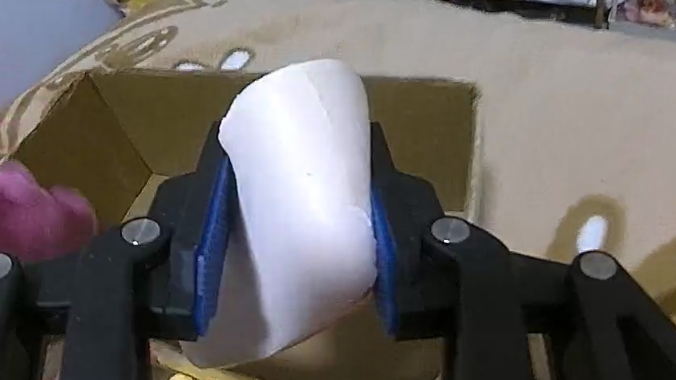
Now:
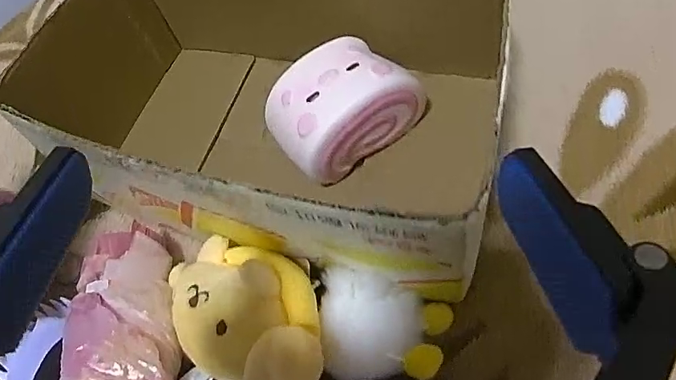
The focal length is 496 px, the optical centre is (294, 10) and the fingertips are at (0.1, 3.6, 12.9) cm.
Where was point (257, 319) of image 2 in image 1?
out of view
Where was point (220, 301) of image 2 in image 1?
out of view
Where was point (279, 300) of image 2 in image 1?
out of view
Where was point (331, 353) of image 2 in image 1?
out of view
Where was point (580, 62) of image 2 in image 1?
[557, 189]
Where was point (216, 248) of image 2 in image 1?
out of view
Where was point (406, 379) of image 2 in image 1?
out of view
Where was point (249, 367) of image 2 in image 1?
out of view
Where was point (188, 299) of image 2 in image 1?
out of view
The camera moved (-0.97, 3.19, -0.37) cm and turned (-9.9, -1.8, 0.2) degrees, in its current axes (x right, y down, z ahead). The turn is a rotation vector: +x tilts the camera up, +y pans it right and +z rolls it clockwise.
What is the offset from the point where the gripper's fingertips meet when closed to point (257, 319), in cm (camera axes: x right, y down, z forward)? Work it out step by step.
In image 1: out of view, so can't triangulate
Depth by eye ≈ 16.1 cm
Right of the camera ≈ -1.4 cm
Down from the camera ≈ 11.7 cm
From the fingertips = (right, down, depth) − fingertips = (-1.4, 11.7, 16.1) − (0.1, 3.6, 12.9) = (-1.5, 8.1, 3.2) cm
Between the fingers? no
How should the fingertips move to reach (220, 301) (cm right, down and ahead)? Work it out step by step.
In image 1: out of view, so can't triangulate
Depth by eye ≈ 17.3 cm
Right of the camera ≈ -3.0 cm
Down from the camera ≈ 11.7 cm
From the fingertips = (right, down, depth) − fingertips = (-3.0, 11.7, 17.3) − (0.1, 3.6, 12.9) = (-3.1, 8.1, 4.4) cm
Between the fingers? no
